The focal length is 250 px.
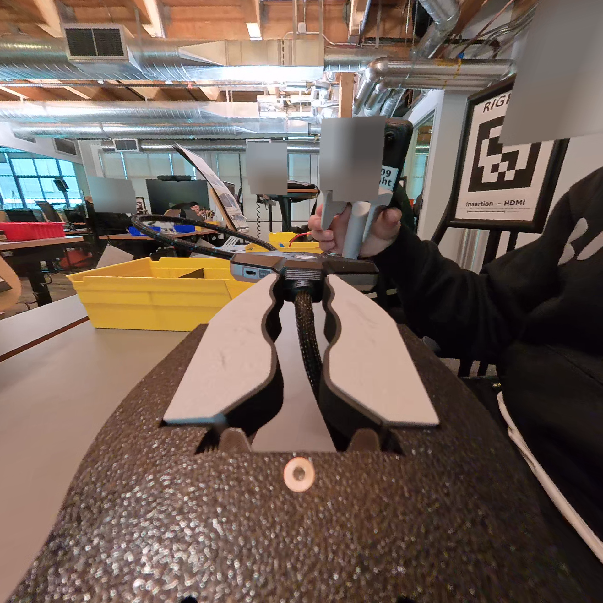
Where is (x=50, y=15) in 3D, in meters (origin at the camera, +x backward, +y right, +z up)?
(-3.020, -3.001, 3.413)

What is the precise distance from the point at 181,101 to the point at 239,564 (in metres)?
6.591

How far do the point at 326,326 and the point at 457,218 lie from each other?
0.768 metres

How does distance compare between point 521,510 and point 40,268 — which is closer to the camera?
point 521,510

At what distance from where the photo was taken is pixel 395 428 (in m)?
0.062

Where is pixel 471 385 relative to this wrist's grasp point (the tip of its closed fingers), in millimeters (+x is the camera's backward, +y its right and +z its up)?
(-245, 261, -140)

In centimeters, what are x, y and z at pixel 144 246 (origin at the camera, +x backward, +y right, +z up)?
(-325.8, -202.4, 70.6)

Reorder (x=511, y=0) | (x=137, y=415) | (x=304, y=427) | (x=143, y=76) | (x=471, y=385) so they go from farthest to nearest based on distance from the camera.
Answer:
(x=143, y=76), (x=511, y=0), (x=471, y=385), (x=304, y=427), (x=137, y=415)

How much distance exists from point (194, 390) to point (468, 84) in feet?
14.475

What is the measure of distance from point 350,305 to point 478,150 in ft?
2.492

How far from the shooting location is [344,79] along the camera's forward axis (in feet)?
11.083

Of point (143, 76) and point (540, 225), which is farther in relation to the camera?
point (143, 76)

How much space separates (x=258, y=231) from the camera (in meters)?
4.477

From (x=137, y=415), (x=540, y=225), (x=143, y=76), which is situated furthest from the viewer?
(x=143, y=76)

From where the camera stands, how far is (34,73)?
3107 millimetres

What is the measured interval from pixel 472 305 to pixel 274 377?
398mm

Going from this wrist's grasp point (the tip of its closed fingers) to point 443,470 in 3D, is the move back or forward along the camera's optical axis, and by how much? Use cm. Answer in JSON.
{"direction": "back", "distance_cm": 9.0}

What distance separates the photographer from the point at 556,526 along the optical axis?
208 mm

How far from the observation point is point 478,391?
14.76 inches

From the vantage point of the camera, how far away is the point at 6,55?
9.510 feet

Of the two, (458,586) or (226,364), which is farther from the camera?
(226,364)

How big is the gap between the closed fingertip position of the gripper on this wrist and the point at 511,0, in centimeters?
426.4

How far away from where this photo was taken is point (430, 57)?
3125 millimetres

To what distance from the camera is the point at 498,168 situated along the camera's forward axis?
1.901 feet

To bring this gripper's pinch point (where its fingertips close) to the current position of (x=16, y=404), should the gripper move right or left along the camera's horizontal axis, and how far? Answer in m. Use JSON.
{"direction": "left", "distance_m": 0.318}

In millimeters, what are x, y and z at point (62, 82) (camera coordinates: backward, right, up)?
(-4071, -3839, 3525)

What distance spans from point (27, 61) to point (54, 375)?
482.0cm
